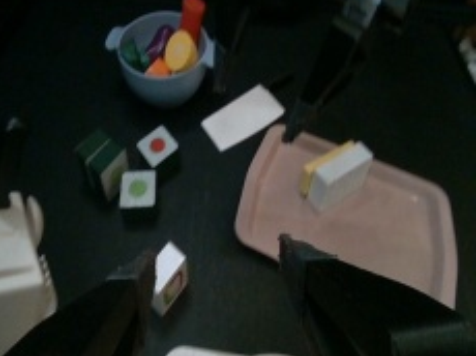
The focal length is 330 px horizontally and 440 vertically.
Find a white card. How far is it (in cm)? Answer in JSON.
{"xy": [243, 119], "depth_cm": 42.0}
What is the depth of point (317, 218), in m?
0.35
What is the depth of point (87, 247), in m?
0.33
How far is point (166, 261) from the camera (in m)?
0.28
